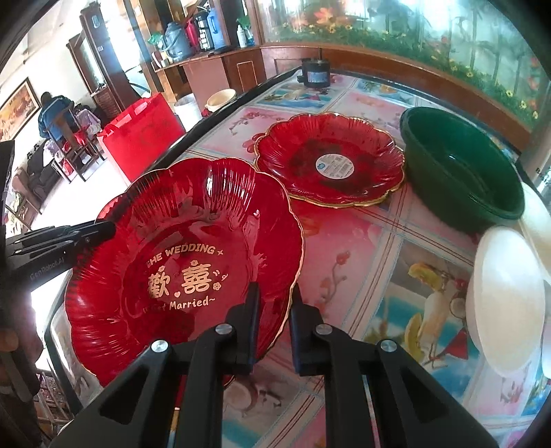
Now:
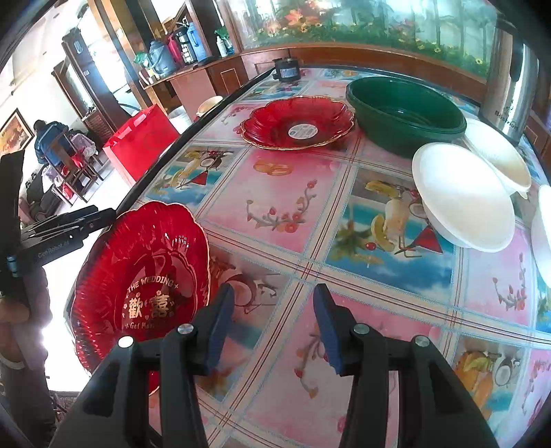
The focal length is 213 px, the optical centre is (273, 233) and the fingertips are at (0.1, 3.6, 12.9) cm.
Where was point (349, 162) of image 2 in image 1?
[392, 228]
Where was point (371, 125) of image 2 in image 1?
[422, 177]
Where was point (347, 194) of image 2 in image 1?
[385, 281]
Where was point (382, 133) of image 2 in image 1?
[435, 192]
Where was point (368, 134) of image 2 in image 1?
[416, 186]
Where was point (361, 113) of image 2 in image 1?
[412, 158]
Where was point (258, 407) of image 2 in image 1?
out of view
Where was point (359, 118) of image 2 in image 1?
[409, 162]
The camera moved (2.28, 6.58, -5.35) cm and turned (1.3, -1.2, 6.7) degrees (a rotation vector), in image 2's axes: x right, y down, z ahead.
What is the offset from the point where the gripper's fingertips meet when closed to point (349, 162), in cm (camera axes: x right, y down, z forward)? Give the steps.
In image 1: (392, 228)
Lens distortion: significant, but it mostly cancels in the depth
Without the rotation = (392, 228) rotated by (-1.3, 1.2, -6.7) degrees = (397, 219)
Disparity in y = 219 − 162 = 57 px
Pixels from centre = 219 − 233 = -14 px
Depth = (focal length × move down − pixels from centre × move ahead) ÷ disparity = (213 × 6.58 − (-14) × (-5.35)) ÷ 57 = (1401.54 − 74.9) ÷ 57 = 1326.64 ÷ 57 = 23.3 cm
Right of the camera ≈ 9.1 cm
Down from the camera ≈ -8.5 cm
Offset = (right, down, depth) − fingertips = (9.1, -8.5, 23.3) − (0.1, 3.6, 12.9) = (9.0, -12.1, 10.4) cm
Is that point where the fingertips would close? no
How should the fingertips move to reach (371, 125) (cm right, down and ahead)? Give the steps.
In image 1: (422, 177)
Lens distortion: too large to triangulate
Depth ≈ 21.0 cm
Right of the camera ≈ 11.5 cm
Down from the camera ≈ -12.8 cm
Offset = (right, down, depth) − fingertips = (11.5, -12.8, 21.0) − (0.1, 3.6, 12.9) = (11.4, -16.4, 8.1) cm
Is that point where the fingertips would close? no
